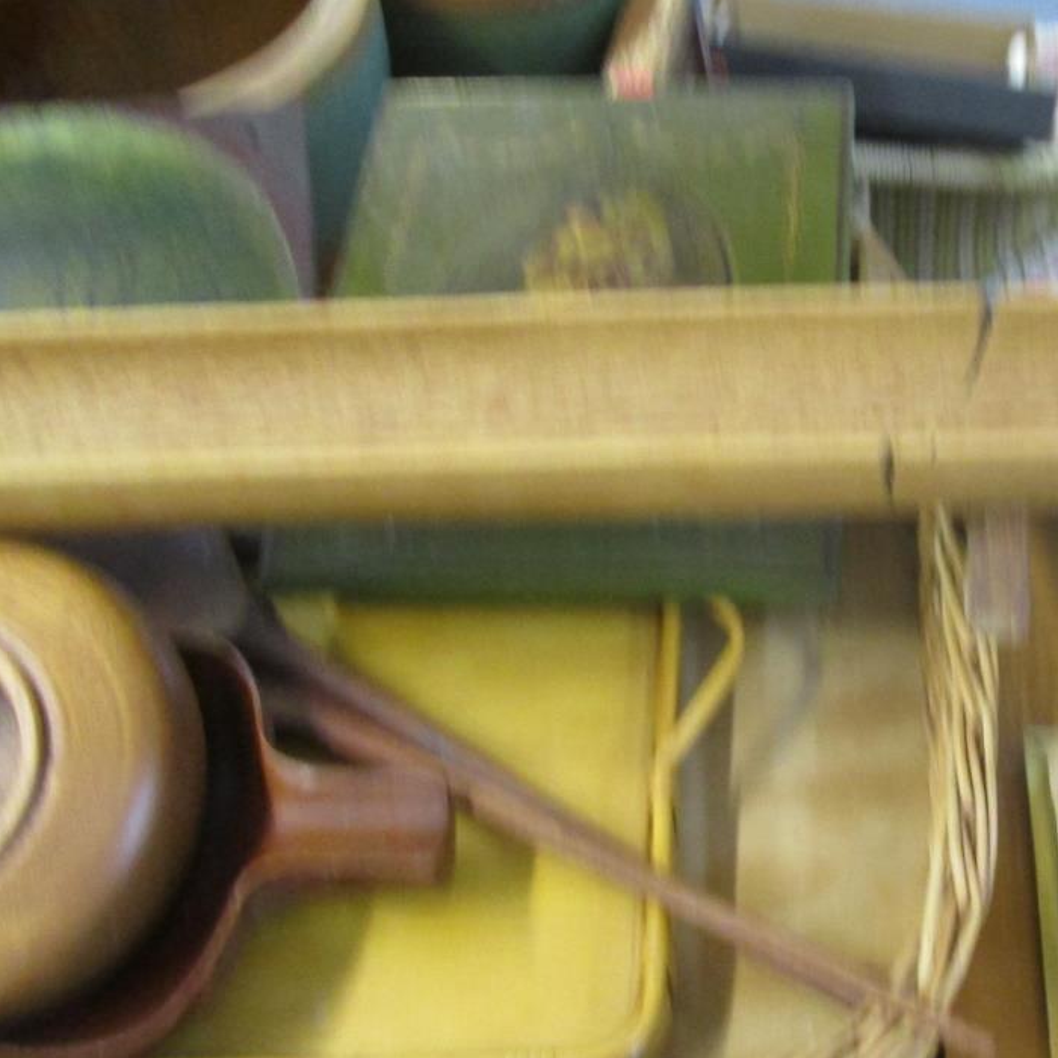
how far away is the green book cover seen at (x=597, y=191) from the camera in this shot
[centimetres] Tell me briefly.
About 73.5 cm from the camera.
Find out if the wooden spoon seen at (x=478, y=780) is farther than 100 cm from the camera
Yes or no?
no
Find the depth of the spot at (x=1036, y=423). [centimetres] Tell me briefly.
Approximately 62.7 cm.
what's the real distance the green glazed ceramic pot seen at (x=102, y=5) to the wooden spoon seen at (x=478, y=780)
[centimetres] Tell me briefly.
Around 40.4 cm.
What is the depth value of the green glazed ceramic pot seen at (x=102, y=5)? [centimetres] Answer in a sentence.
I'd say 84.5 cm.
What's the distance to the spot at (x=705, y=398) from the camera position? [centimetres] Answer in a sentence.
That's 63.7 cm.
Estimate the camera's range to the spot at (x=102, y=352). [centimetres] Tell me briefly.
Approximately 64.2 cm.
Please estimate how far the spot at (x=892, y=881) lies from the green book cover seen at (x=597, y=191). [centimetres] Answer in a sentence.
That's roughly 26.9 cm.
